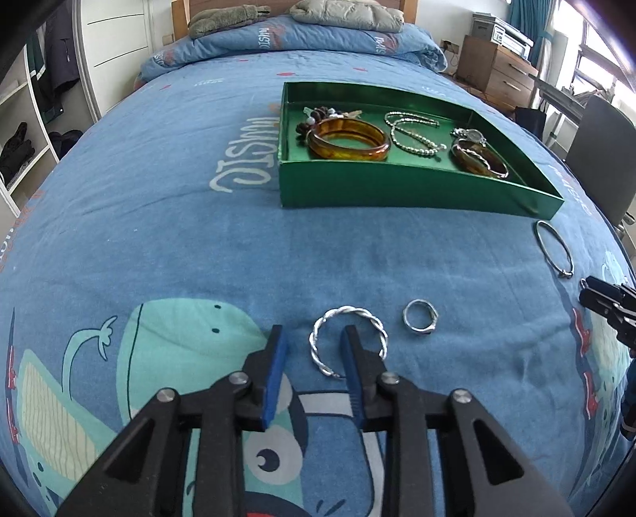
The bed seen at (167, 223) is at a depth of 15 cm.
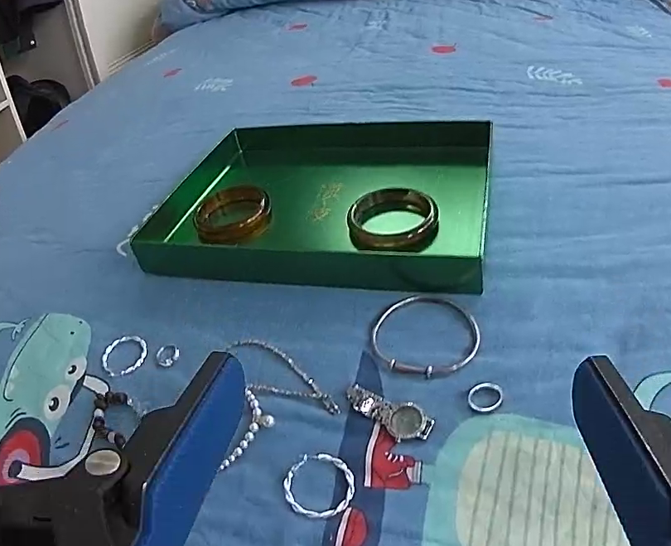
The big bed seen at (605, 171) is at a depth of 44 cm.
